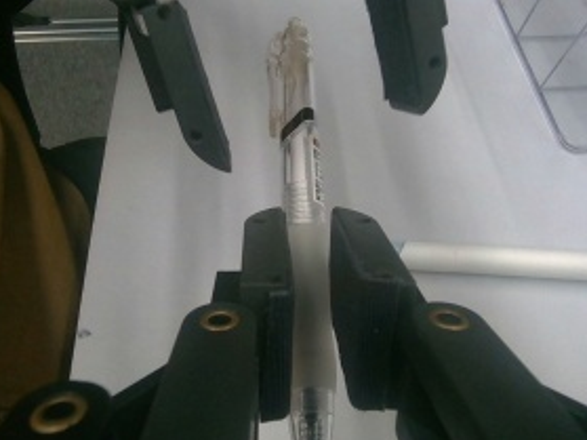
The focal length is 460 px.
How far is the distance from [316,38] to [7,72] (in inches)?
7.79

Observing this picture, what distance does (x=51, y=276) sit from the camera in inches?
8.23

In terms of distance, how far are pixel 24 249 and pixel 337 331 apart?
7.08 inches

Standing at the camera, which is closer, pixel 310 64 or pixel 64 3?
pixel 310 64

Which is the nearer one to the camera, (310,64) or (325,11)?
(310,64)

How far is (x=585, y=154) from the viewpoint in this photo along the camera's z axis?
9.69 inches

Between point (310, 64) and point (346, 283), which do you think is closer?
point (346, 283)

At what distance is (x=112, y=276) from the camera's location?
191 millimetres

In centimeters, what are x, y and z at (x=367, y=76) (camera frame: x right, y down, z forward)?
(4.1, -8.0, 26.0)

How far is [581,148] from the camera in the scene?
245 mm

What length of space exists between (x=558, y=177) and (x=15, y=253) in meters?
0.266

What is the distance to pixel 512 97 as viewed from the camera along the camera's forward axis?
0.261m

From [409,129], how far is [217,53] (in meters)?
0.115

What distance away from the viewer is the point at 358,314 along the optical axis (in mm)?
79

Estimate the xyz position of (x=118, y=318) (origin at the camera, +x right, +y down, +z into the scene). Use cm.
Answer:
(-7.2, 4.1, 18.3)

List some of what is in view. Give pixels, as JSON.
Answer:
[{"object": "clear pen", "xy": [301, 165]}]

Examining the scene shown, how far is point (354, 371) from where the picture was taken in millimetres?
82

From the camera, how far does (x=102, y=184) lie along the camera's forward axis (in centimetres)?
21.2
